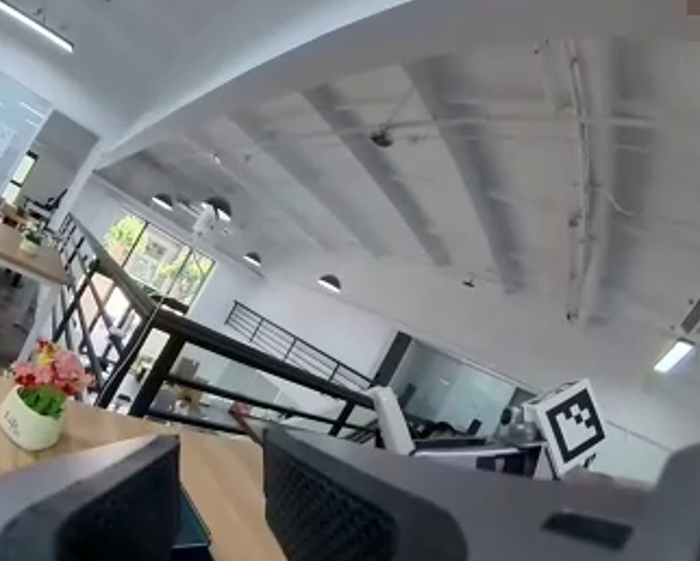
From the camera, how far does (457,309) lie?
21.851 ft

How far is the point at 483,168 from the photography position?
12.118 ft

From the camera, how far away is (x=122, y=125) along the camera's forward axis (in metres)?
3.873

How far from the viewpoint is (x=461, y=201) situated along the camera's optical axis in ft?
14.589

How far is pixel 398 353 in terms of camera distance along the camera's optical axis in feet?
23.491

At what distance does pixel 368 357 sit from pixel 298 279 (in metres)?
2.154

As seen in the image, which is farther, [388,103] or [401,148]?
[401,148]

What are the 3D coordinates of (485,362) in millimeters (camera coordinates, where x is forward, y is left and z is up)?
(6380, -2573, -1484)

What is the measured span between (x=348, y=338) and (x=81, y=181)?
571.9 cm

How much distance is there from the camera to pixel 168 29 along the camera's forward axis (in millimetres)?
2901

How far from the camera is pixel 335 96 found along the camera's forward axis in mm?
3520

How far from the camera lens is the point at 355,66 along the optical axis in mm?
1148

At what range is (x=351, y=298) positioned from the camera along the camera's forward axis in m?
6.881

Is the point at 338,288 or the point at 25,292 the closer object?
the point at 25,292

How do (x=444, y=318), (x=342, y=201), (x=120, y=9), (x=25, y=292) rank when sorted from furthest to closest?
(x=444, y=318) → (x=342, y=201) → (x=120, y=9) → (x=25, y=292)

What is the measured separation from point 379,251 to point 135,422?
21.021 ft

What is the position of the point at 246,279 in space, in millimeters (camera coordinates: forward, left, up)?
(6955, 2211, 15)

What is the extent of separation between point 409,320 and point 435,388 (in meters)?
1.488

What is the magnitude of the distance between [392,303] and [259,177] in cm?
355.2

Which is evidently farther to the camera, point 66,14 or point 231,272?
point 231,272

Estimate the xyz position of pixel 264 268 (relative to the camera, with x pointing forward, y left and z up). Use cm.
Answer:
(711.3, 185.4, 26.1)

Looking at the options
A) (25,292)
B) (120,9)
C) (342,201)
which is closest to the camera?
(25,292)

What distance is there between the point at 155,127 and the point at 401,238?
15.161 feet
